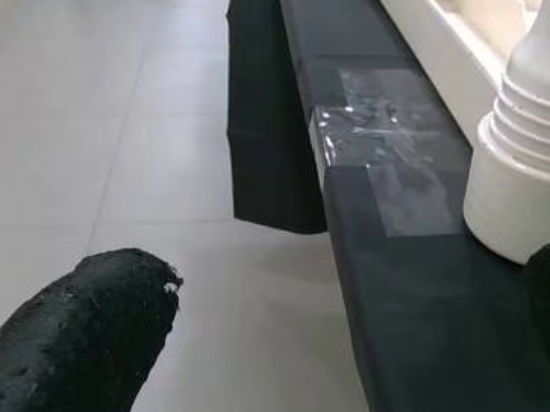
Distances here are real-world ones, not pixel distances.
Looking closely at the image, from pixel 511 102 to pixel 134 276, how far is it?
0.508 ft

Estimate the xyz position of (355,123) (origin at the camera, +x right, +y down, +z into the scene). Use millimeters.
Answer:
(41, -42, 316)

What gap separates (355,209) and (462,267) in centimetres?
5.2

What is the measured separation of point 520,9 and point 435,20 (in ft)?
0.21

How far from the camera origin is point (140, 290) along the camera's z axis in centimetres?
9.3

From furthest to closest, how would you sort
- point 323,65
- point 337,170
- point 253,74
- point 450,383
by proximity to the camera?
point 253,74 > point 323,65 > point 337,170 > point 450,383

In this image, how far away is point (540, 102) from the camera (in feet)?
0.63

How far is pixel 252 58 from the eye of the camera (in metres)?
0.90

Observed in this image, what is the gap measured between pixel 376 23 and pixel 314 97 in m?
0.12

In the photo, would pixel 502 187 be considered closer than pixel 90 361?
No

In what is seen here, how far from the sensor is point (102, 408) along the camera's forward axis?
76 millimetres

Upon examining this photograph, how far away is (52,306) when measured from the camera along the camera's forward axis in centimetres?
7.8

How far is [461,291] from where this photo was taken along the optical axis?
0.706 feet

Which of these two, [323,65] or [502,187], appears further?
[323,65]

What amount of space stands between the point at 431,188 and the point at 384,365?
0.10 meters

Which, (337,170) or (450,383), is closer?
(450,383)

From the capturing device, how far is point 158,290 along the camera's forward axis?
3.92 inches

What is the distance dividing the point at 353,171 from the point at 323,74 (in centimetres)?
10.5

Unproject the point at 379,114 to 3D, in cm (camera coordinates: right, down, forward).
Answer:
(5.5, -4.8, 32.4)

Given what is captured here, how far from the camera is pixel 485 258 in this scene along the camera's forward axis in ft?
0.75

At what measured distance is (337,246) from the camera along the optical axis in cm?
24.6

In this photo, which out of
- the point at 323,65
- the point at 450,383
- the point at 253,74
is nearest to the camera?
the point at 450,383

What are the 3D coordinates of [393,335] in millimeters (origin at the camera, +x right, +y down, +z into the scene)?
(39, 43, 200)
